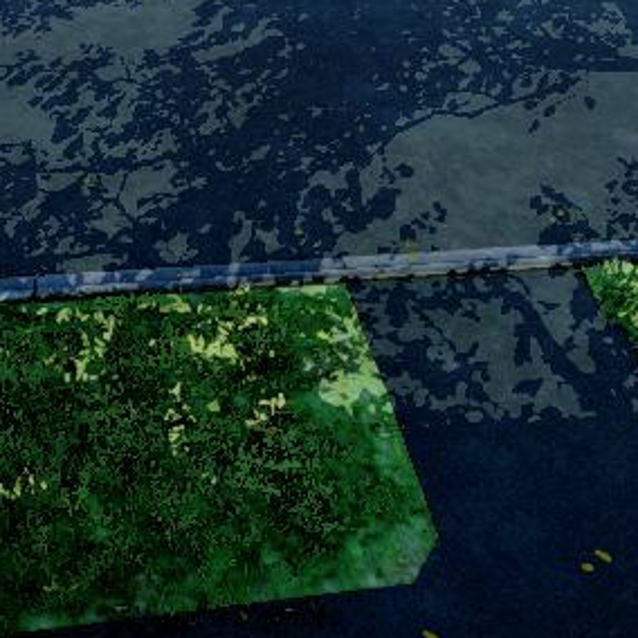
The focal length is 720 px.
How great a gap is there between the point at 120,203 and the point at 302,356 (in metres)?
2.49

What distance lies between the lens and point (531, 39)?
10169 millimetres

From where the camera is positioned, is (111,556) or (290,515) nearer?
(111,556)

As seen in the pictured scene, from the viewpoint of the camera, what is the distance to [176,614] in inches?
171

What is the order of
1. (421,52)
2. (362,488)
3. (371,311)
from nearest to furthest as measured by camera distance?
(362,488) → (371,311) → (421,52)

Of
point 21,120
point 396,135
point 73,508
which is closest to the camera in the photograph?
point 73,508

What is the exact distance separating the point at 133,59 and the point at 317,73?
7.50 ft

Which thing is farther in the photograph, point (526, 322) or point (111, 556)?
point (526, 322)

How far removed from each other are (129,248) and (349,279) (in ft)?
6.72

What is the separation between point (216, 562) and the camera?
15.1 feet

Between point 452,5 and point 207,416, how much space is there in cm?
793

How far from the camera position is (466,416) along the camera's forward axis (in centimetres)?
571

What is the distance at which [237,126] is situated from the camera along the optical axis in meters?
7.94

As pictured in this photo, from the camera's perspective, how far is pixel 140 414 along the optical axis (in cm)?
523

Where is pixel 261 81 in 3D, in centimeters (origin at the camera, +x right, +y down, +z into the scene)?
(-73, -288, 860)

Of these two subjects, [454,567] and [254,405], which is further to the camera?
[254,405]

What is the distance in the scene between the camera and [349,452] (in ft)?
17.5

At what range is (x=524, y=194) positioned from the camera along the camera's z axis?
25.7ft

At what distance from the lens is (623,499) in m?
5.41

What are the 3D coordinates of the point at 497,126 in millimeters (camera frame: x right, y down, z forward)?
(2016, -2242, 8614)

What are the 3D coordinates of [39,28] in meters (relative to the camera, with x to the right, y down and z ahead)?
(-3.63, -3.76, 8.80)

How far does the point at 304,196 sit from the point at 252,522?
142 inches

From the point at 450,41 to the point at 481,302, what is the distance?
15.8 ft
